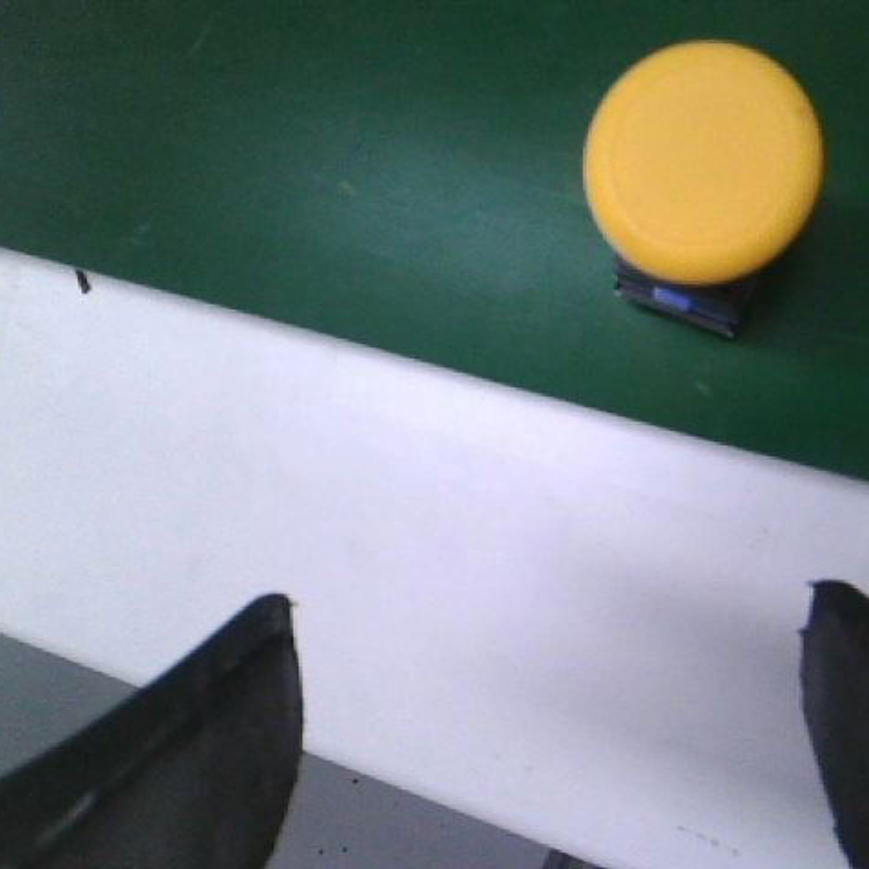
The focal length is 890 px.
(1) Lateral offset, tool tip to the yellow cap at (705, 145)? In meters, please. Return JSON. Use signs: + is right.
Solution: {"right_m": 0.02}
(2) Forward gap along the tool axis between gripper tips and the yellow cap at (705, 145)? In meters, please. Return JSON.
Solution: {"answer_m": 0.05}
